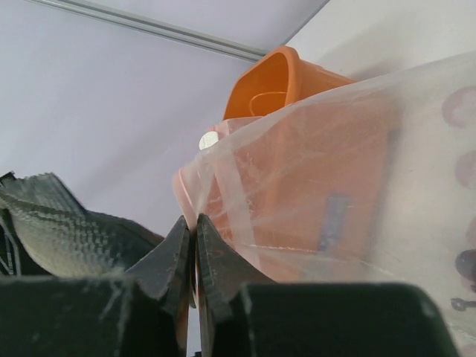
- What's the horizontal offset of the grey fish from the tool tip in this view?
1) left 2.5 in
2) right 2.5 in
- 1) left 2.5 in
